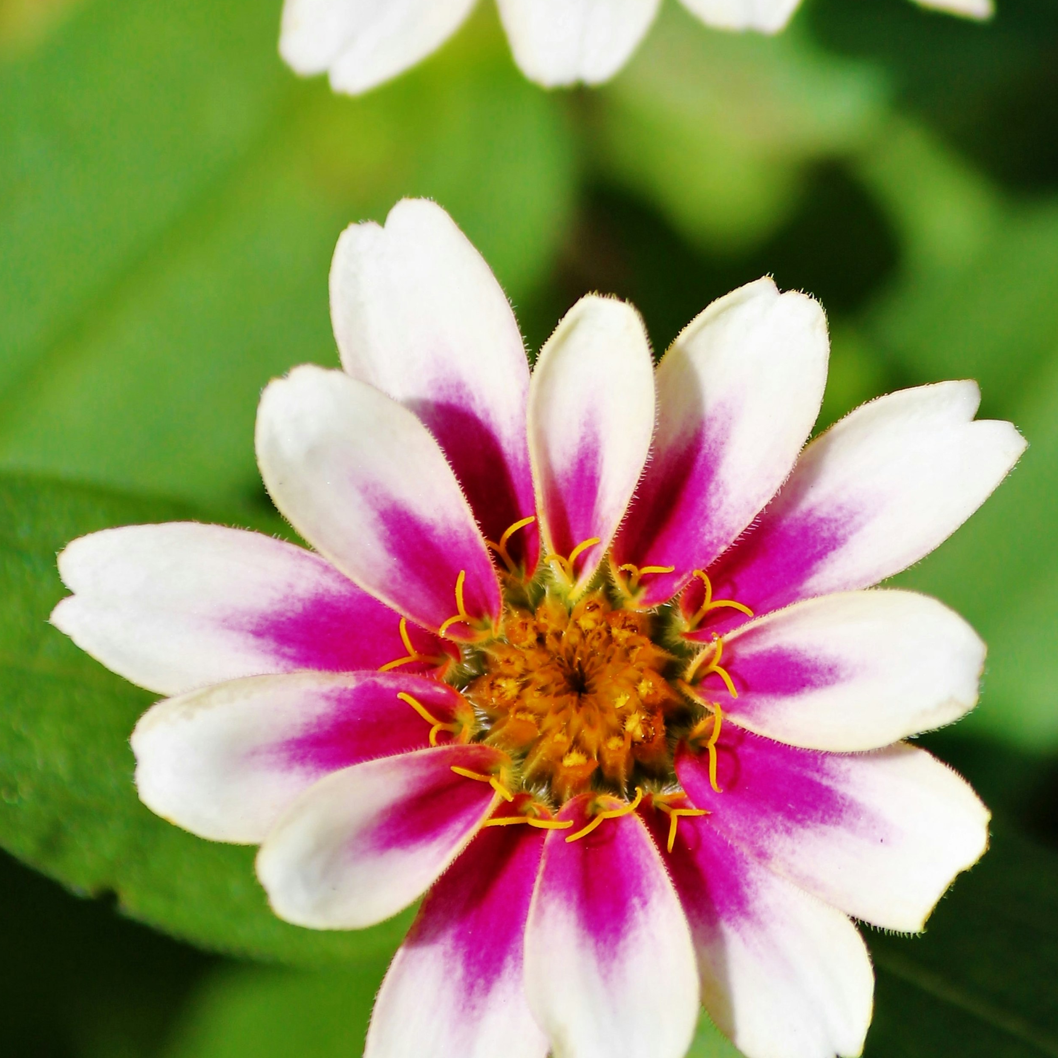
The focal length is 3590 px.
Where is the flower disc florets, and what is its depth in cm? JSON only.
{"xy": [582, 688], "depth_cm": 18.9}
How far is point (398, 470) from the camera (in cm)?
17.7
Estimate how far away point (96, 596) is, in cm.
17.3
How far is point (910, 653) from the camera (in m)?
0.171
